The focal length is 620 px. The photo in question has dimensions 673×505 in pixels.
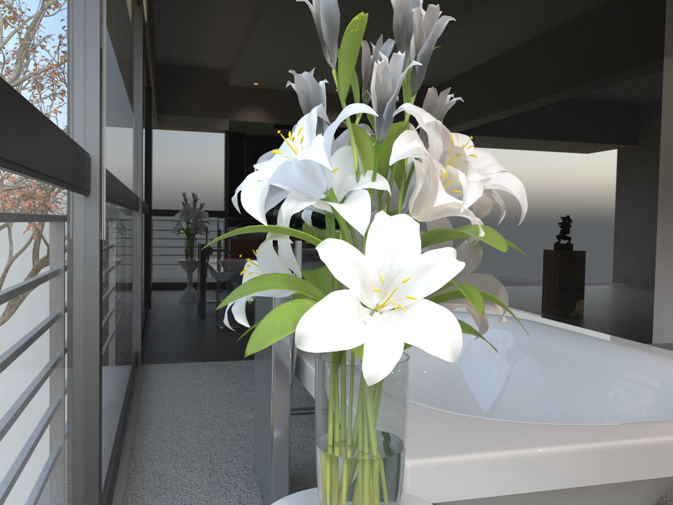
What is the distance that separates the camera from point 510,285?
4.70 metres

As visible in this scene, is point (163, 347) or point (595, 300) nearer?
point (163, 347)

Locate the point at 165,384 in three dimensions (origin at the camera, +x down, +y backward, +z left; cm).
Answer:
(75, -353, 97)

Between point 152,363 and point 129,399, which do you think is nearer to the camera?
point 129,399

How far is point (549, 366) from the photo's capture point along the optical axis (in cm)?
255

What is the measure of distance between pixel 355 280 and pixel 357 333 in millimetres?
67

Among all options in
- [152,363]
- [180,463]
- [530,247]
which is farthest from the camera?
[530,247]

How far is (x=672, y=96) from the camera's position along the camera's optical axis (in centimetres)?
501

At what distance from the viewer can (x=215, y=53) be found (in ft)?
13.2

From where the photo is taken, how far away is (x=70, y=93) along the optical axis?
6.95ft

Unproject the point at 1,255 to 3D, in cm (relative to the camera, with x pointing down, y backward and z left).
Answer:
(1, -130, 70)

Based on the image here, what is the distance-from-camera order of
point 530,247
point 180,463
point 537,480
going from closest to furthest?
1. point 537,480
2. point 180,463
3. point 530,247

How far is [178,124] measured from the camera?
157 inches

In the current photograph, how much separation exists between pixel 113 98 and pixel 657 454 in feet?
9.41

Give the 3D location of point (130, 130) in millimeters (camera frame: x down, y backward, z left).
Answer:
(-800, -4038, 1348)

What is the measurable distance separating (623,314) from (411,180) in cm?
456

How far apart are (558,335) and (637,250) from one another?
2.86 metres

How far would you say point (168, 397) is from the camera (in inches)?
129

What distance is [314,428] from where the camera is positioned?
9.27ft

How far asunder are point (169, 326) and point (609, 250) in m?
3.42

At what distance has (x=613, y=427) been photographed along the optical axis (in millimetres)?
1347

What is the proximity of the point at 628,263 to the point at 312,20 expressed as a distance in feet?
10.2

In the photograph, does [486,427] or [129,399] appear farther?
[129,399]
